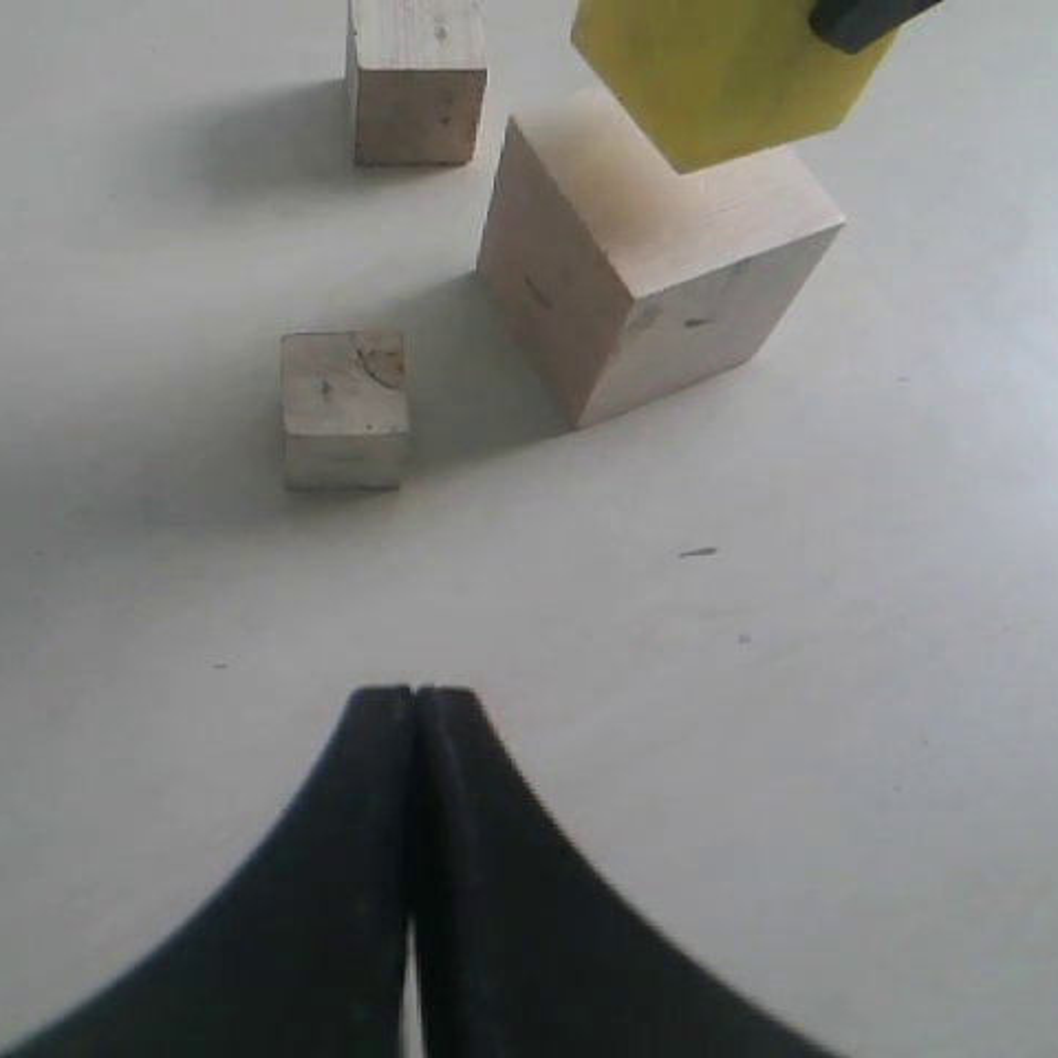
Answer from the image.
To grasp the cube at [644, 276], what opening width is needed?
roughly 109 mm
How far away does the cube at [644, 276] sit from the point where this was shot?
roughly 323 mm
